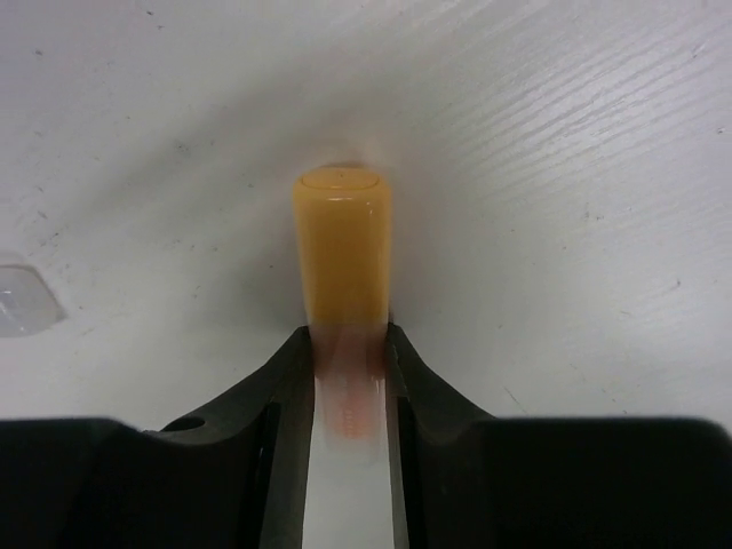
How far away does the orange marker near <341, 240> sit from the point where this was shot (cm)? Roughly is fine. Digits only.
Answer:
12
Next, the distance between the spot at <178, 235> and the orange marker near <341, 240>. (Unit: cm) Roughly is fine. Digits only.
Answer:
5
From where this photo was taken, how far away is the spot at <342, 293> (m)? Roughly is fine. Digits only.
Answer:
0.13
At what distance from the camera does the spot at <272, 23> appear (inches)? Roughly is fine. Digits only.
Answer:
4
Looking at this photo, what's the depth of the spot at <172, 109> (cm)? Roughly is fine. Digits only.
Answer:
11
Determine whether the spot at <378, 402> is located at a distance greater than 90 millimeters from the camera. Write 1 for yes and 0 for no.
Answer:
1
